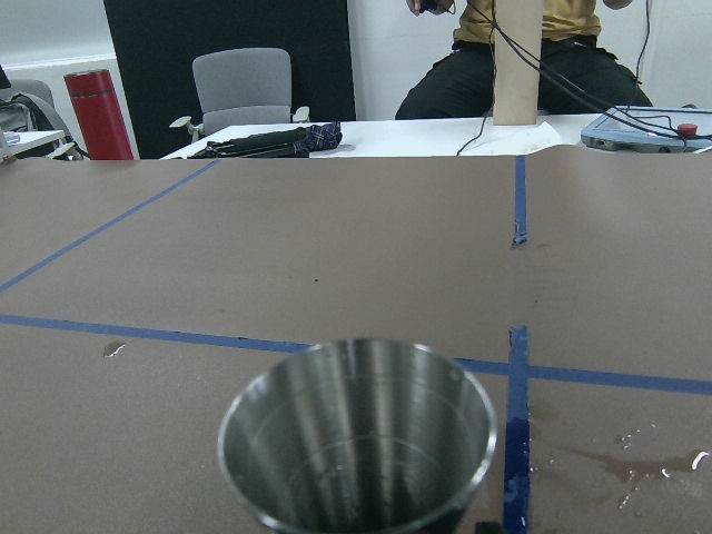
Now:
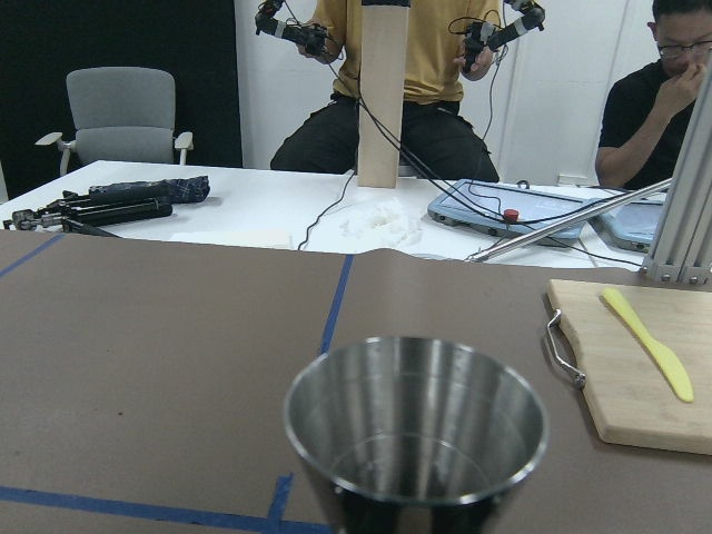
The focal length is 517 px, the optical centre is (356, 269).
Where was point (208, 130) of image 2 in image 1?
[323, 104]
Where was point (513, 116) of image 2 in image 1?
[650, 59]
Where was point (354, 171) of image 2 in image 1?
[486, 115]
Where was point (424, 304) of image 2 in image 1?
[625, 188]
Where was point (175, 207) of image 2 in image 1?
[310, 153]
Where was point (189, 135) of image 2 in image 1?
[306, 109]
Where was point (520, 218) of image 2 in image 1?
[699, 132]
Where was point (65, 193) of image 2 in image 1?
[209, 143]
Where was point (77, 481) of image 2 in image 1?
[288, 331]
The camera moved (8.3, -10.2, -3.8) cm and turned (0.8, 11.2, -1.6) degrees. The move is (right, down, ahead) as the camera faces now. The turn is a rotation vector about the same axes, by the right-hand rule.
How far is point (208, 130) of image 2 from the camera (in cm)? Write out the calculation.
In image 1: (323, 104)
Lens distortion: small
Corrected for the turn = (323, 104) rotated by (-0.8, -11.2, 1.6) degrees = (224, 105)
Disparity in y = 105 - 130 = -25 px
Pixels from centre = 105 - 269 = -164 px
Depth = (focal length * move down - pixels from centre * move ahead) / disparity = (517 * (-10.2) - (-164) * (-3.8)) / (-25) = (-5273.4 - 623.2) / (-25) = -5896.6 / (-25) = 235.9 cm
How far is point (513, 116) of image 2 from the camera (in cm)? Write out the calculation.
In image 1: (650, 59)
Lens distortion: small
Corrected for the turn = (650, 59) rotated by (-0.8, -11.2, 1.6) degrees = (532, 91)
Disparity in y = 91 - 116 = -25 px
Pixels from centre = 91 - 269 = -178 px
Depth = (focal length * move down - pixels from centre * move ahead) / disparity = (517 * (-10.2) - (-178) * (-3.8)) / (-25) = (-5273.4 - 676.4) / (-25) = -5949.8 / (-25) = 238.0 cm
